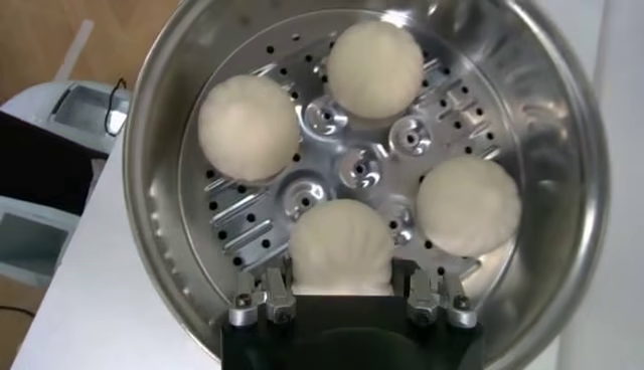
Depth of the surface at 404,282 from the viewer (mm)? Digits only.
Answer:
198
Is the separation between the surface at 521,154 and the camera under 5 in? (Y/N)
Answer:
N
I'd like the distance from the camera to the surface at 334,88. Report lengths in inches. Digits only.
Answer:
10.2
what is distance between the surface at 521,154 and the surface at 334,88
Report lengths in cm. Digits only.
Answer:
15.4
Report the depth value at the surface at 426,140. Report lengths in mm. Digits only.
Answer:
272
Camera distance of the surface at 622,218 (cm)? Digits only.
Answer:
42.8
